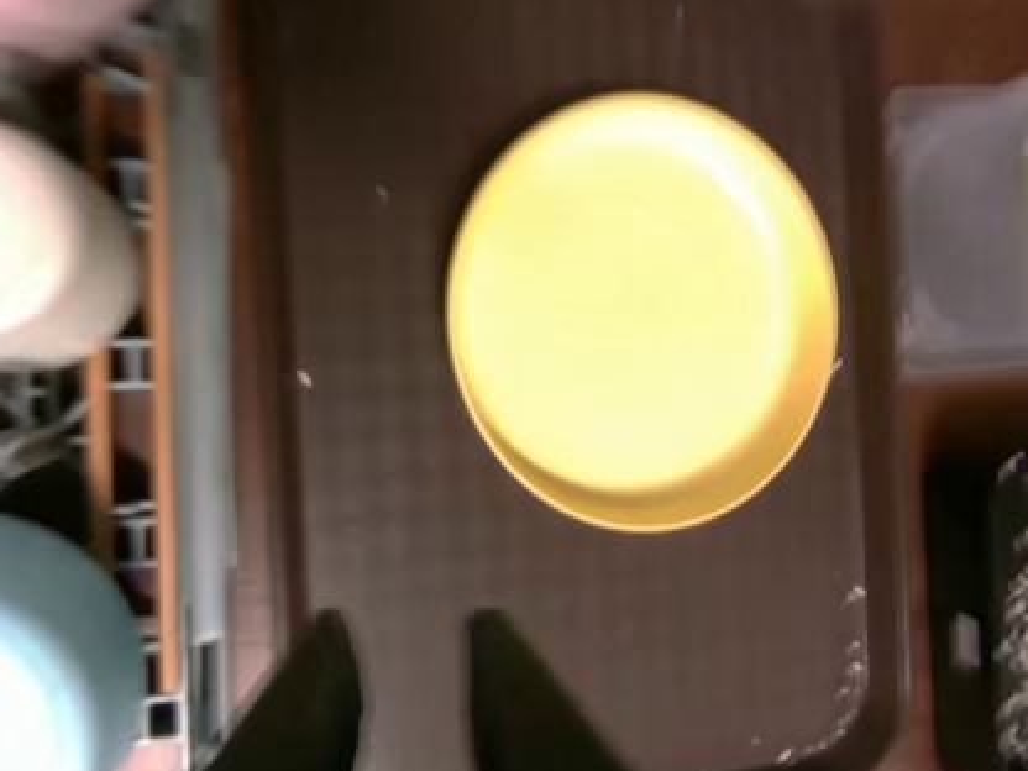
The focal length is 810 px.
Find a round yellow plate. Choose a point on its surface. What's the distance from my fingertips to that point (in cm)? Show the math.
Where the fingertips would meet: pixel (393, 648), depth ≈ 9.5 cm
Round yellow plate: pixel (646, 312), depth ≈ 36.0 cm
Ahead = object depth - fingertip depth = 36.0 - 9.5 = 26.5 cm
Right of the fingertips ≈ 11.1 cm
Down from the fingertips ≈ -5.7 cm
Straight-line distance = √(ahead² + right² + down²) = √(26.5² + 11.1² + (-5.7)²) = 29.3 cm
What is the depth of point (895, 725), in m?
0.392
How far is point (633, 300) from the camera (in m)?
0.359
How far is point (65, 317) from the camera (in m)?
0.229
